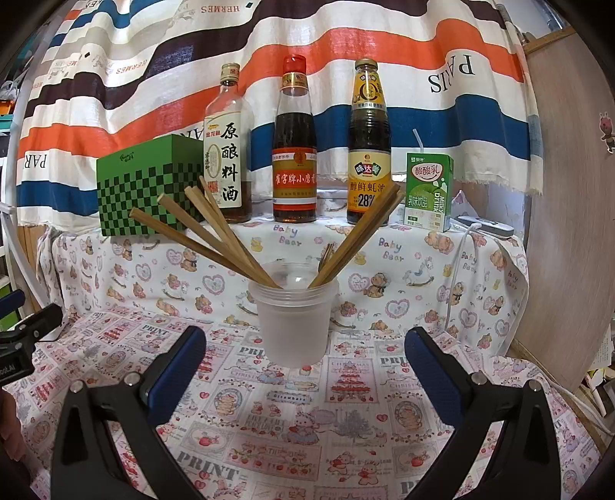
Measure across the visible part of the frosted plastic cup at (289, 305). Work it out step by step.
Physical size ≈ 12.8 cm
Edge pixels: (277, 364), (298, 262)
Apparent size = √((298 − 277)² + (364 − 262)²) = 104 px
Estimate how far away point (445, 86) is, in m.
0.241
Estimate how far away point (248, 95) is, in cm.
28.7
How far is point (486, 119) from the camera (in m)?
0.187
